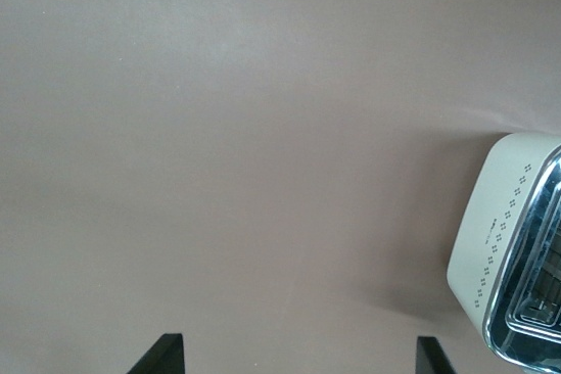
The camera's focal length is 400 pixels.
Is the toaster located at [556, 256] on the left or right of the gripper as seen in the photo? Right.
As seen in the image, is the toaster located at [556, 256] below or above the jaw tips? Above.
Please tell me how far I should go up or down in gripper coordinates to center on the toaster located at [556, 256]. Down 0.030 meters.
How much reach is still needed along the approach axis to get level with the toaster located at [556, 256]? 0.253 meters.
